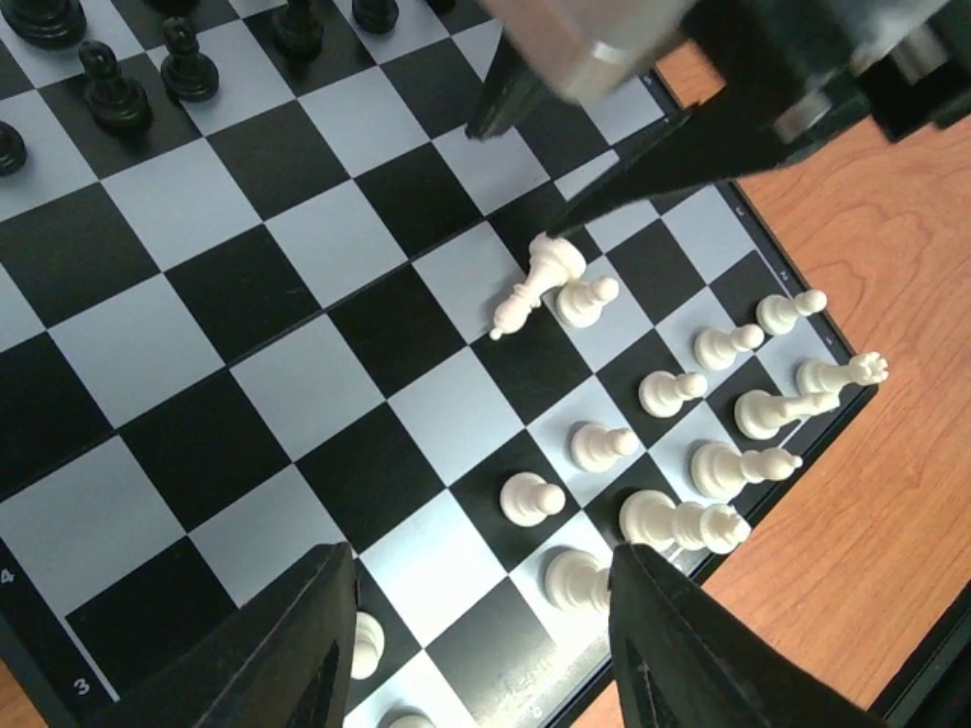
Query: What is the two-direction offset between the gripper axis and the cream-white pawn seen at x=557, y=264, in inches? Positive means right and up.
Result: 0.9, 0.9
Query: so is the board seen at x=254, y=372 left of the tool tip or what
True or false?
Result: True.
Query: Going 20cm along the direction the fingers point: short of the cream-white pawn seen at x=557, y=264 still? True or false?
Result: False.
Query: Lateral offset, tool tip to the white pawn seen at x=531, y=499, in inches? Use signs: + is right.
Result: 0.5
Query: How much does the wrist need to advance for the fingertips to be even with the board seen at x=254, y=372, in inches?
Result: 3.1
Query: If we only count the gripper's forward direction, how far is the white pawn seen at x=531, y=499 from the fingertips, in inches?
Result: 2.5
